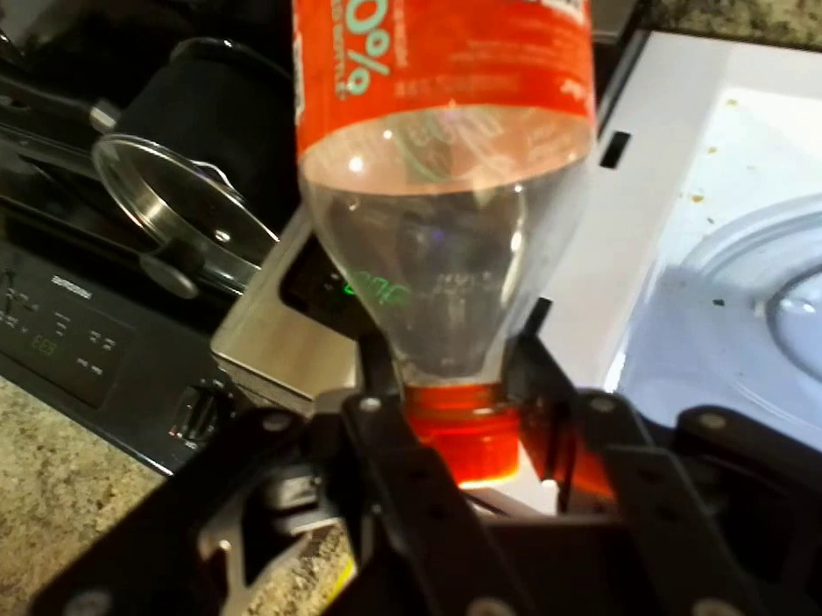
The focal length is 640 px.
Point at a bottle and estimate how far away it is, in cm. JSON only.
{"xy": [443, 108], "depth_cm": 13.6}
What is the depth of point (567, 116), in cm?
14.0
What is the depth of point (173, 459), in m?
0.640
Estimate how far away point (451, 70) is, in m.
0.134
